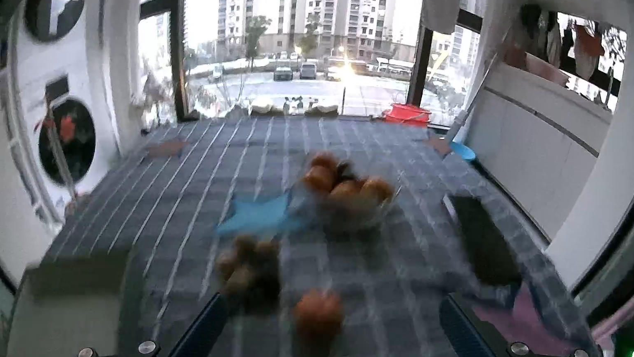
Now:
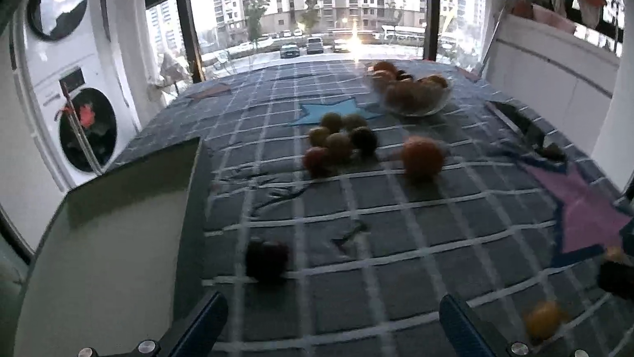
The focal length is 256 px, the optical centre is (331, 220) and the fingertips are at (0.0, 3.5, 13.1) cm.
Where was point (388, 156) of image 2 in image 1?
[291, 302]
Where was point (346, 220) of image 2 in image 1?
out of view
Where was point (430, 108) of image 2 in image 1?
[365, 220]
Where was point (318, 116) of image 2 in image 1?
[239, 224]
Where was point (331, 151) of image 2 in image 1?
[231, 294]
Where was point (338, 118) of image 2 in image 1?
[252, 245]
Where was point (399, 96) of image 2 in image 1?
[331, 207]
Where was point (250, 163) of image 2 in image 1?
[163, 285]
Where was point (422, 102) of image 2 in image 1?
[356, 214]
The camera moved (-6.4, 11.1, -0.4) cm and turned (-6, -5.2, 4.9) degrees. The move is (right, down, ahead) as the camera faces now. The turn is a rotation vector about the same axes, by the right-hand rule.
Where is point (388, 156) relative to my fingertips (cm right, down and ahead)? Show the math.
Same point in image 1: (291, 302)
Lens distortion: small
Without the rotation = (291, 302) rotated by (6, 5.2, -4.9) degrees = (321, 275)
Parallax in y = 275 − 156 = 119 px
Pixels from centre = 275 − 220 = 55 px
Depth = (focal length × move down − pixels from centre × move ahead) / parallax = (256 × 11.1 − 55 × (-0.4)) / 119 = (2841.6 − (-22)) / 119 = 2863.6 / 119 = 24.1 cm
Right of the camera ≈ 5.5 cm
Down from the camera ≈ -6.2 cm
Offset = (right, down, depth) − fingertips = (5.5, -6.2, 24.1) − (0.0, 3.5, 13.1) = (5.5, -9.7, 11.0) cm
Is that point where the fingertips would close? no
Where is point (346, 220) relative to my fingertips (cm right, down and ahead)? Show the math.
Same point in image 1: out of view, so can't triangulate
Estimated depth ≈ 17.7 cm
Right of the camera = (x − centre x) × depth / focal length = (346 − 331) × 17.7 / 256 = 1.0 cm
Down from the camera = (y − centre y) × depth / focal length = (220 − 220) × 17.7 / 256 = 0.0 cm
Offset = (right, down, depth) − fingertips = (1.0, 0.0, 17.7) − (0.0, 3.5, 13.1) = (1.0, -3.5, 4.6) cm
Is that point where the fingertips would close? no
